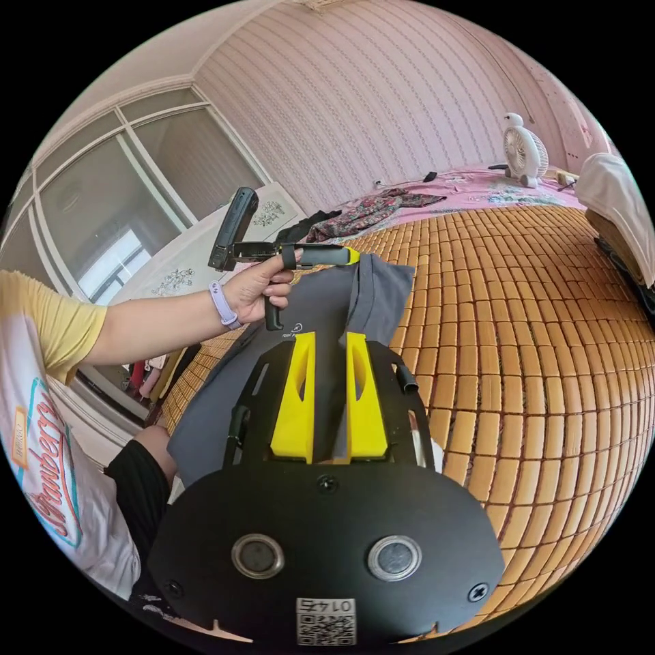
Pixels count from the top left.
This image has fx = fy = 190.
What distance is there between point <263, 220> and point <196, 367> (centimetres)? 111.4cm
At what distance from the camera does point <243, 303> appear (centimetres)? 22.4cm
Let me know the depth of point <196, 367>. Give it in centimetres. 47.5cm
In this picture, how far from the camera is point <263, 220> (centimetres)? 114.7cm
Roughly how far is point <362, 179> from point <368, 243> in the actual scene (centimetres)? 104.7cm
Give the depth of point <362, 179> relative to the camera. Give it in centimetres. 104.9cm
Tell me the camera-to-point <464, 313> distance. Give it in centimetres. 17.4cm
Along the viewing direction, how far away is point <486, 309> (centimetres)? 16.0cm
